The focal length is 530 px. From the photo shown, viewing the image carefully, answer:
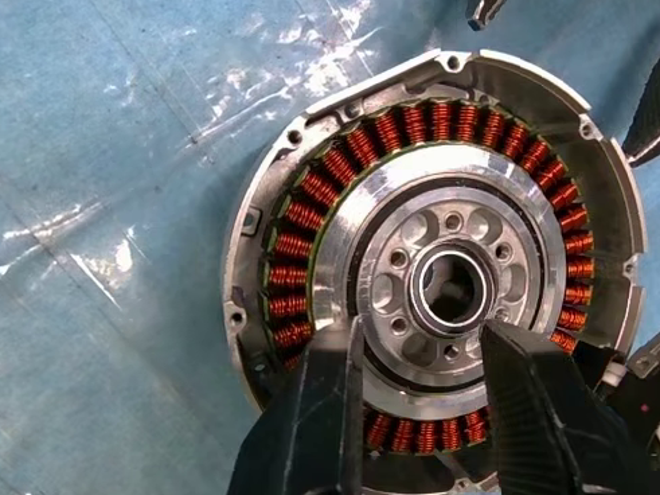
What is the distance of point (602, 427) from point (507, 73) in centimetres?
6.9

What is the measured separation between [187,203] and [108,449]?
5.8cm

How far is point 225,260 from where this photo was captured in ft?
0.335

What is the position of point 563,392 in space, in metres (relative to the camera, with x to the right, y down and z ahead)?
(0.031, 0.019, 0.068)

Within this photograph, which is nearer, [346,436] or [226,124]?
[346,436]

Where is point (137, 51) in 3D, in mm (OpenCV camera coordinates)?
(-40, -41, 116)

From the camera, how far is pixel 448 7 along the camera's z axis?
0.134m

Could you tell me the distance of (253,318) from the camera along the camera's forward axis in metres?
0.108

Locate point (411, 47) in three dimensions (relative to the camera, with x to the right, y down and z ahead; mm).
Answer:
(20, -49, 133)

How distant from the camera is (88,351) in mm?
116

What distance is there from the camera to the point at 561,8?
5.67 inches

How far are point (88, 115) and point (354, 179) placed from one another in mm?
58

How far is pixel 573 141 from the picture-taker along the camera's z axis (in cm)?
11.4

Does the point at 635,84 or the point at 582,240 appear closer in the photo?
the point at 582,240

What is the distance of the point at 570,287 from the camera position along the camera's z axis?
0.385 ft

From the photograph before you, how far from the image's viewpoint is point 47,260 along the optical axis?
4.49 inches

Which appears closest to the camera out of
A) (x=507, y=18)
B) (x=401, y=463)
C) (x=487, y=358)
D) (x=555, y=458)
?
(x=555, y=458)

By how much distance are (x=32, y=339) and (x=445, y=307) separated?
3.44 inches

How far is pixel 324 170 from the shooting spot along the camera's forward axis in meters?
0.104

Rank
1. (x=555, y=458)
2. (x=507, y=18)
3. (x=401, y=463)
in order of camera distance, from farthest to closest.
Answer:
(x=507, y=18) → (x=401, y=463) → (x=555, y=458)

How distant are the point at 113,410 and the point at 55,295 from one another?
0.028 meters

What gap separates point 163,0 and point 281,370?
8.1 centimetres

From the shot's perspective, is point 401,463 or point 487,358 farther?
point 401,463
